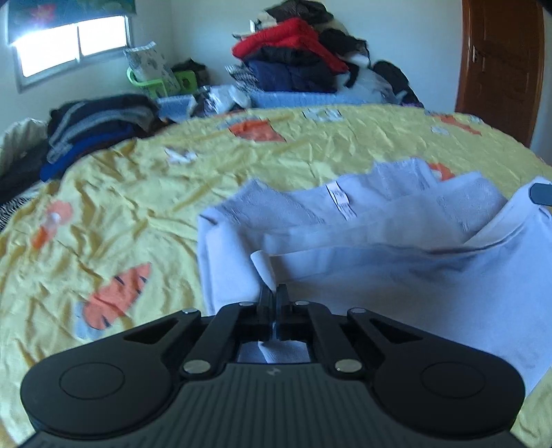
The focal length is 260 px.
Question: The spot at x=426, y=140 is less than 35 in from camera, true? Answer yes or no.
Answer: Yes.

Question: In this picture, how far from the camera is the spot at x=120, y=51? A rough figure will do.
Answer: 59 in.

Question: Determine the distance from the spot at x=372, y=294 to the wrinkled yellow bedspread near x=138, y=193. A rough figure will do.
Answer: 12 in.

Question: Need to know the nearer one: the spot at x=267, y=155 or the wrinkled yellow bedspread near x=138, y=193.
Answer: The wrinkled yellow bedspread near x=138, y=193.

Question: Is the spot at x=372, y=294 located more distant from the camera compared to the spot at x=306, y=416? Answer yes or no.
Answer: Yes.

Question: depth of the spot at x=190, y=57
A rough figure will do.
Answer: 82 in.

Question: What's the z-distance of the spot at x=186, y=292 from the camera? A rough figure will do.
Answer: 8 in.

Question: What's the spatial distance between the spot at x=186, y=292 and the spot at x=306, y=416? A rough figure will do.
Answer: 7 in.

